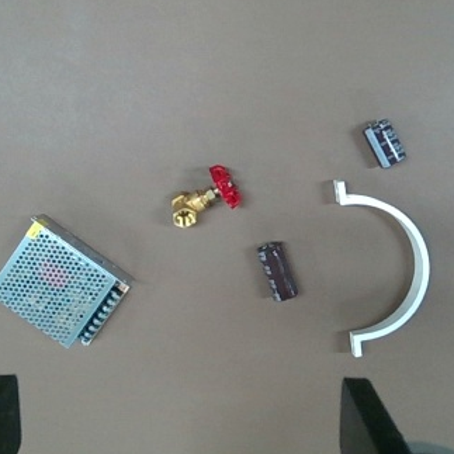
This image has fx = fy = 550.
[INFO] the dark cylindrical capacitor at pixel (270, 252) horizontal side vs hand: right
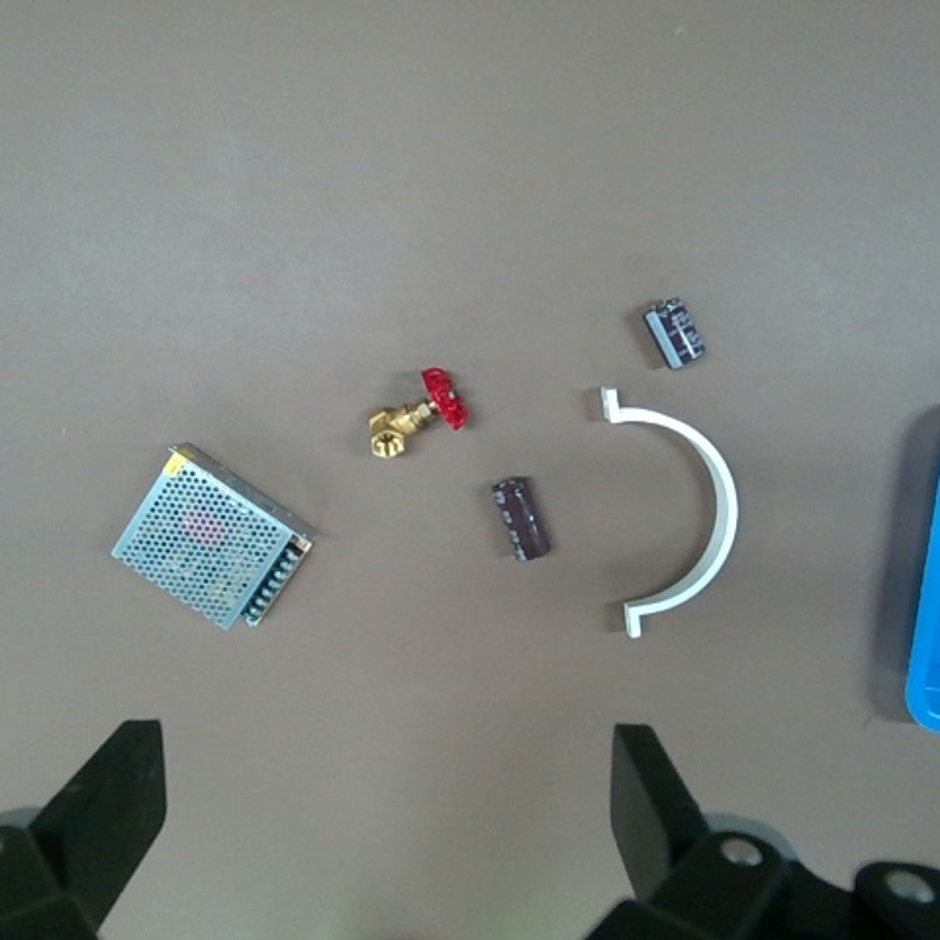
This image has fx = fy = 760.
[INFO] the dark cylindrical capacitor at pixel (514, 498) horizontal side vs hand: right
